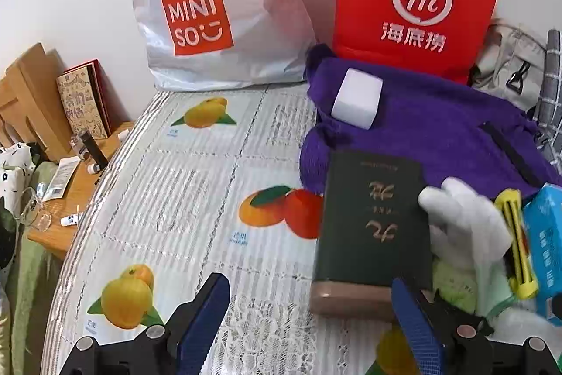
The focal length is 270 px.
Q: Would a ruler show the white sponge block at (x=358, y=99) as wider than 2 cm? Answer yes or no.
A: yes
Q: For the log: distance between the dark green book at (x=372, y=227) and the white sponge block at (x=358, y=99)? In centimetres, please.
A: approximately 18.3 cm
